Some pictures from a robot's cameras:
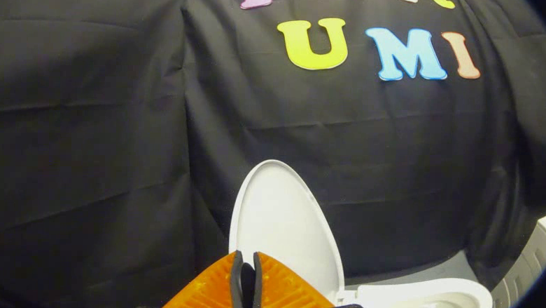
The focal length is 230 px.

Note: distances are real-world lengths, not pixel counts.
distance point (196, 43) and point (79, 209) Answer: 34.7 inches
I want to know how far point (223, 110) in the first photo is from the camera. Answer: 36.0 inches
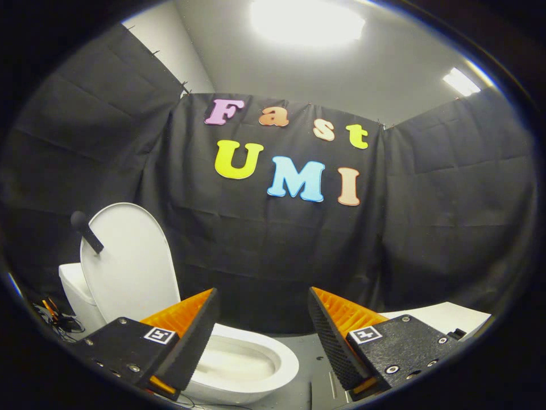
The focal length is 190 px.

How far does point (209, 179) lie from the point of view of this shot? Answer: 41.8 inches
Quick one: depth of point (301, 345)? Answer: 34.7 inches
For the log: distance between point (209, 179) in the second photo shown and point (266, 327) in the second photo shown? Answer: 46.9 inches
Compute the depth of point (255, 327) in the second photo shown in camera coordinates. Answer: 40.1 inches
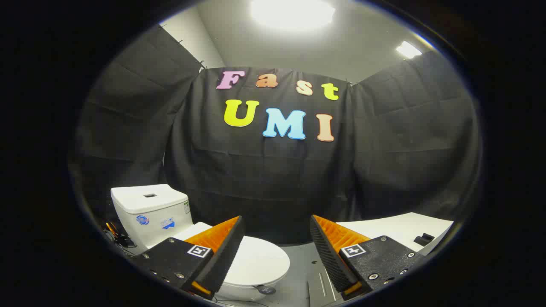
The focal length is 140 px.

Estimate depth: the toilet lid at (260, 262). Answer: 13.1 inches
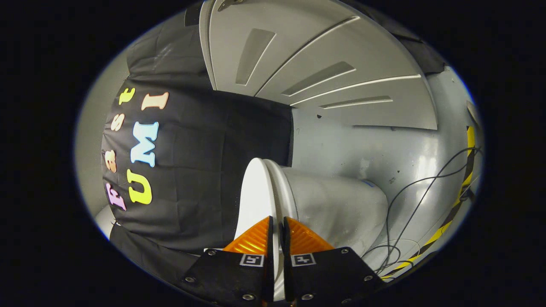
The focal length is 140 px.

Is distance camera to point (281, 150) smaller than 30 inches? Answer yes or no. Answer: no
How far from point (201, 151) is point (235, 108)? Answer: 17.9 inches
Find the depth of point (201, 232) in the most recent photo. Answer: 33.3 inches
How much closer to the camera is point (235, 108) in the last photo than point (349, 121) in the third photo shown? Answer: 7.2 inches
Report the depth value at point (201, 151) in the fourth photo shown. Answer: 34.8 inches
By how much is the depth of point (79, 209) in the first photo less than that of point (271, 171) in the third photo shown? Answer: 24.5 inches
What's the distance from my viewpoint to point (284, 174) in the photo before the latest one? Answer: 43.3 inches
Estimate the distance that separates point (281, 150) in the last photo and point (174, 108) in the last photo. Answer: 38.0 inches
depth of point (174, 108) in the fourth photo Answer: 30.4 inches
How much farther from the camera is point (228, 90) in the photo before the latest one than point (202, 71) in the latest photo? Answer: 13.7 inches
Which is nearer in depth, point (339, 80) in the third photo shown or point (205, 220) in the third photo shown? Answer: point (205, 220) in the third photo shown
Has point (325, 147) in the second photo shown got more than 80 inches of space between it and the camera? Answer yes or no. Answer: no
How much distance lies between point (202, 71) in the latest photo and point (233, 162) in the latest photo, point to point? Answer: 33.5 inches
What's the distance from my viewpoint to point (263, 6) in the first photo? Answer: 32.8 inches
